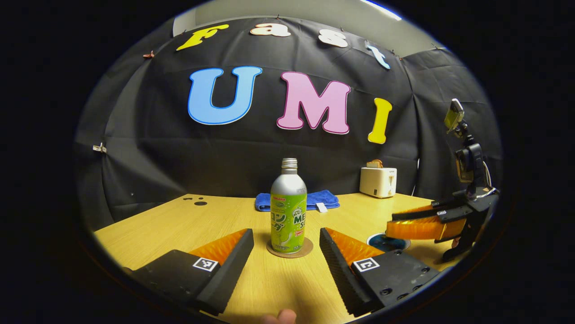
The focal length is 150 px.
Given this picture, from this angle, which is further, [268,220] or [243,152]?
[243,152]

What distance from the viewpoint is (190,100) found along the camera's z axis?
0.44m

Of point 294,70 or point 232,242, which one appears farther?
point 294,70

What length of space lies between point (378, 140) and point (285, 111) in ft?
1.94

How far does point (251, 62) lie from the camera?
484mm

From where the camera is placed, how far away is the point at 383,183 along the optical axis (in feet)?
2.11

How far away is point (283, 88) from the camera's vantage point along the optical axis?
55.3 centimetres

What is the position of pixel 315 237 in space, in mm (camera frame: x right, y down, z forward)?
(55, 182, 283)

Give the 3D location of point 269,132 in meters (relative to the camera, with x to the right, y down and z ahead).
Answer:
(-0.087, -0.151, 0.577)

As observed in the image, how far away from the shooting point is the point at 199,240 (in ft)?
0.70

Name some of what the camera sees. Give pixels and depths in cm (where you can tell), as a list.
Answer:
- coaster (308,247): 23.6 cm
- water bottle (289,209)
- counter (179,225): 25.3 cm

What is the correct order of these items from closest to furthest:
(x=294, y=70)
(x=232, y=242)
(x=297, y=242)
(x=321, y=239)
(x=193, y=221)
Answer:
(x=232, y=242) < (x=321, y=239) < (x=297, y=242) < (x=193, y=221) < (x=294, y=70)

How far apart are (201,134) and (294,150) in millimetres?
407

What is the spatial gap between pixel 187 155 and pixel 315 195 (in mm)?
576

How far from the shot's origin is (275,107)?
1.844 ft

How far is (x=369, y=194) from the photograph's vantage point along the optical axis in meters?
0.72

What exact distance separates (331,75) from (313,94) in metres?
0.20

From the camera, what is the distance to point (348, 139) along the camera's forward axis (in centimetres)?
69.9
